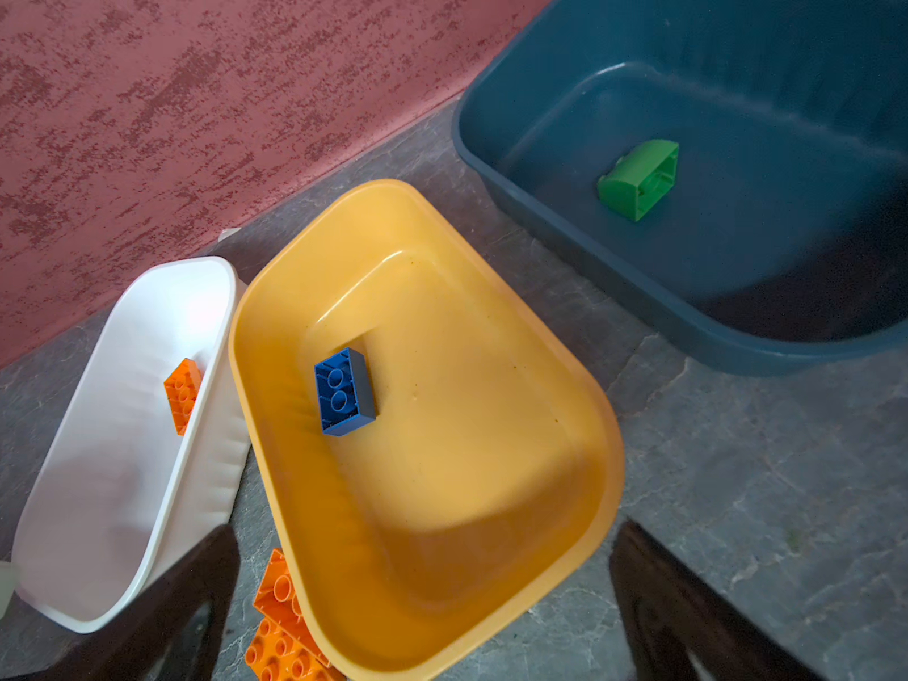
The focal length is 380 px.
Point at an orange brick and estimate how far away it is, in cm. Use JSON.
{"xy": [182, 384], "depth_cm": 35.5}
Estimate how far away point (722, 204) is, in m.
0.222
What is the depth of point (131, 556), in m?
0.312
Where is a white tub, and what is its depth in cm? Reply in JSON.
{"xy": [137, 488], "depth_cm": 34.4}
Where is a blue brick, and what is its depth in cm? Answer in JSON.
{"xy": [344, 391], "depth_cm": 26.6}
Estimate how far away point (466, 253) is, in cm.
20.8
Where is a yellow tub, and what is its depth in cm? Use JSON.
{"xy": [439, 514], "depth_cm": 22.5}
